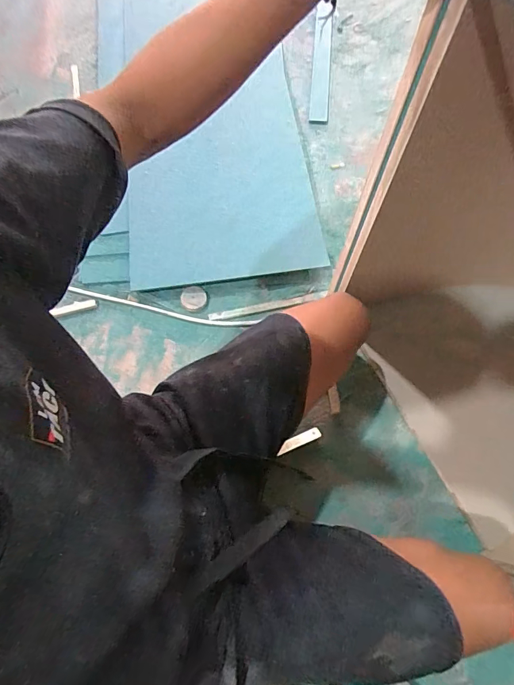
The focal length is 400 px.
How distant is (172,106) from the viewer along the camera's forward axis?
0.381 metres

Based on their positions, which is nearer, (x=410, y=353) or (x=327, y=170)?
(x=410, y=353)

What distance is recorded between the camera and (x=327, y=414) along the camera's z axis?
83.8 cm

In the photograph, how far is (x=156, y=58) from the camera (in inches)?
13.84

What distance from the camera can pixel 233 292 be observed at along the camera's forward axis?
38.19 inches

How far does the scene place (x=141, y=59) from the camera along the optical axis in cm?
34.9

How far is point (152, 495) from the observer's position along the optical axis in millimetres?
416

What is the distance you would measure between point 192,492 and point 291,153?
100.8cm

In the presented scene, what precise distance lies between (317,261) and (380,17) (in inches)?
47.03

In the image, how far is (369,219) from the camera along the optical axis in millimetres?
621

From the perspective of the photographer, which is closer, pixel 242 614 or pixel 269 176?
pixel 242 614

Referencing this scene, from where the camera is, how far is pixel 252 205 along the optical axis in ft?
3.446

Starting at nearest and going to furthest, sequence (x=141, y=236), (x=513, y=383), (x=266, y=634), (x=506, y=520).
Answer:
(x=266, y=634)
(x=506, y=520)
(x=513, y=383)
(x=141, y=236)

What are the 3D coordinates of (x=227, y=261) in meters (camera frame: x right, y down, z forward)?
(-0.070, -0.197, 0.974)

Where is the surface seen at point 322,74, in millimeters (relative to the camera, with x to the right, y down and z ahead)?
(216, -890, 1336)

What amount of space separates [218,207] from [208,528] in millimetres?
803

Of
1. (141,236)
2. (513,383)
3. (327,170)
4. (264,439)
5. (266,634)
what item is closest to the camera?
(266,634)

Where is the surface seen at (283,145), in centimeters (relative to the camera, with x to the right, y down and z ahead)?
(7.8, -57.3, 116.9)

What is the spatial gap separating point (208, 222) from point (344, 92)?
698mm

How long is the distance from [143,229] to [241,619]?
2.837 feet

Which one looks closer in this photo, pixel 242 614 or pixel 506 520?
pixel 242 614

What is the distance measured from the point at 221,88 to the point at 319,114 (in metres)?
0.971

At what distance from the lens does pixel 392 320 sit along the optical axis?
0.902 metres
